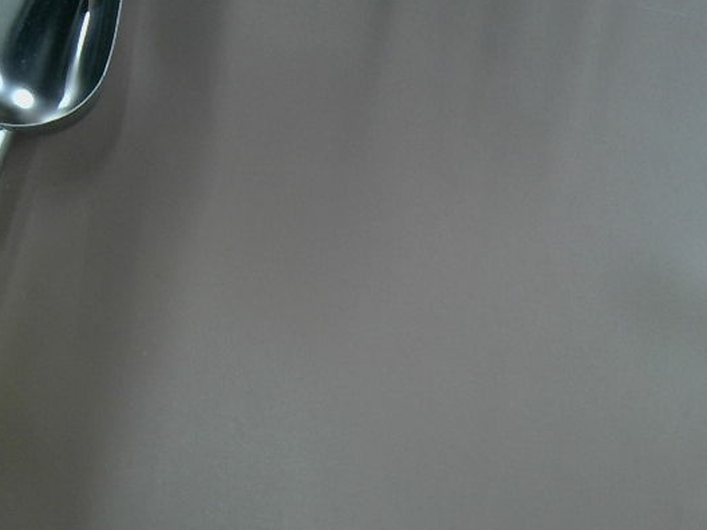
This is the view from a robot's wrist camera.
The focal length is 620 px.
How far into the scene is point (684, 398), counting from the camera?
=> 16.8 inches
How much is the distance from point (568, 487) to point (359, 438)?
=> 5.8 inches
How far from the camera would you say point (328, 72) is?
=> 15.8 inches
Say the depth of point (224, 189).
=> 15.7 inches
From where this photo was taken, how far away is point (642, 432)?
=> 16.8 inches
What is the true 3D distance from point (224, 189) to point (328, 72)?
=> 4.0 inches
